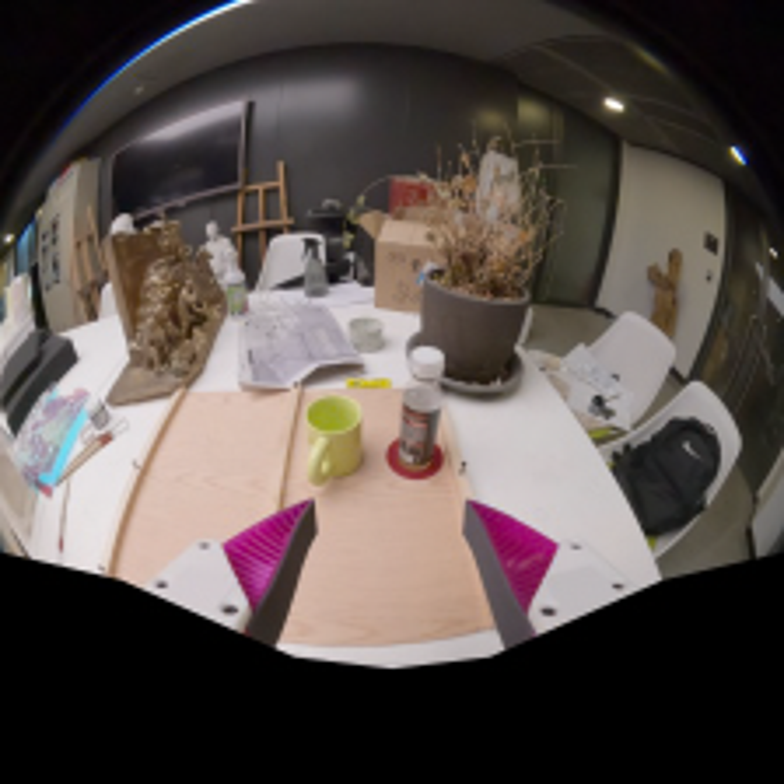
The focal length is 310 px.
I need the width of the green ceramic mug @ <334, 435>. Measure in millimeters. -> Close to 66 mm.
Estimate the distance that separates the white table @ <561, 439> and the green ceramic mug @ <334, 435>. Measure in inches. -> About 16.9 in.
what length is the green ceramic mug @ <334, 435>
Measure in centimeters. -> It's 11.8 cm long.
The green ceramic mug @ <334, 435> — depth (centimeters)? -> Depth: 38.1 cm.
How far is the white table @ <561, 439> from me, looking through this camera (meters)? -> It's roughly 0.526 m from the lens.
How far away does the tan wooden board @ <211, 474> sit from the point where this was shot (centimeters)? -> Maybe 41.2 cm.
